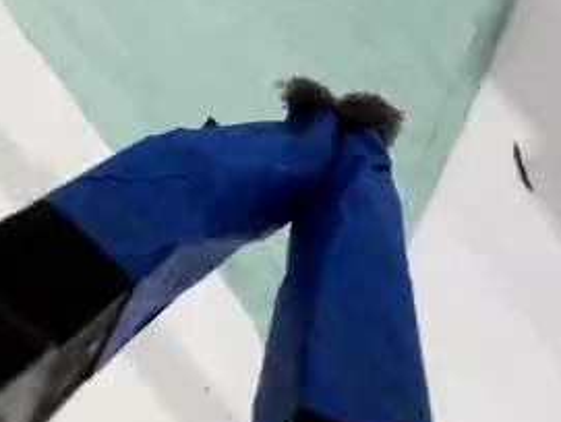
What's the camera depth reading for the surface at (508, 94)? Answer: approximately 217 millimetres
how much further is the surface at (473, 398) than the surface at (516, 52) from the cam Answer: approximately 35 millimetres
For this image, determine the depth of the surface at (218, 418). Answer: approximately 348 millimetres
